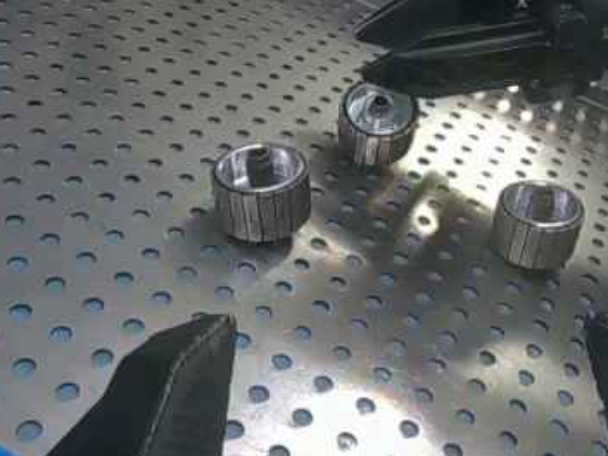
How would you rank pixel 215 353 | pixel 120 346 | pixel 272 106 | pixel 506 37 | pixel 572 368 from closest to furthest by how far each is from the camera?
pixel 215 353 < pixel 120 346 < pixel 572 368 < pixel 506 37 < pixel 272 106

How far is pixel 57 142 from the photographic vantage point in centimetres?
28.2

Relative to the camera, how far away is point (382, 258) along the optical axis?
0.890 feet

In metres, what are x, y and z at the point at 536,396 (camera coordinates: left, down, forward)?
(-0.082, 0.059, 0.231)

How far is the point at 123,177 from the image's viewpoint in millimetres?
274

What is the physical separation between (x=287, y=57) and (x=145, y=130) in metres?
0.114

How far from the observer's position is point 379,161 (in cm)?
32.1

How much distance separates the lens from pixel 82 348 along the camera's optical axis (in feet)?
0.677

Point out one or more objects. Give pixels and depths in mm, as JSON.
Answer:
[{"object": "rollers", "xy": [261, 192], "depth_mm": 242}]

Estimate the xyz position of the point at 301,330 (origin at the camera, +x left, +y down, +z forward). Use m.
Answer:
(0.001, 0.036, 0.233)

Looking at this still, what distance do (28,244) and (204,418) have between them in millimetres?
169

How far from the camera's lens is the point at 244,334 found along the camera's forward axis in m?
0.225

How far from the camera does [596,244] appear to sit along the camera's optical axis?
0.316m

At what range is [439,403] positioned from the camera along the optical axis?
21.9 cm

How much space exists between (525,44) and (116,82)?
18.5 cm

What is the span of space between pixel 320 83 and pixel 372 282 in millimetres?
150

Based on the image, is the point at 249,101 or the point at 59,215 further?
the point at 249,101

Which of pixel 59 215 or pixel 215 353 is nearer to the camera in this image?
pixel 215 353
